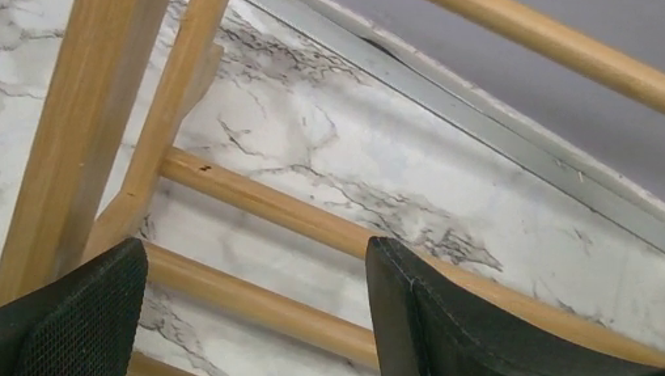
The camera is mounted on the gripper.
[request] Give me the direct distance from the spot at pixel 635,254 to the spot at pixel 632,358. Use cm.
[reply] 8.0 cm
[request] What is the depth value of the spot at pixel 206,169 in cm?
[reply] 25.9 cm
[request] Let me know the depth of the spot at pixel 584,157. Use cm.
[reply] 39.7 cm
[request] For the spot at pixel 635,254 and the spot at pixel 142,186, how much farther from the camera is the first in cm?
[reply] 14.1 cm
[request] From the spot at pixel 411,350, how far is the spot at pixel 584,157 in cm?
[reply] 33.3 cm
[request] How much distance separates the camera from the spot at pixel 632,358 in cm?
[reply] 32.5 cm
